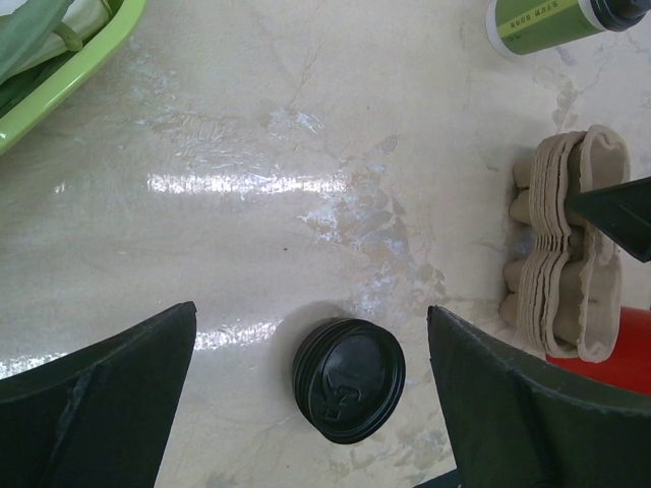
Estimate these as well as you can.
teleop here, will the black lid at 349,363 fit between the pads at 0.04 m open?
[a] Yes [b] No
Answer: b
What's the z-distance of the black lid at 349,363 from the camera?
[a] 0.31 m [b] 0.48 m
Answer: a
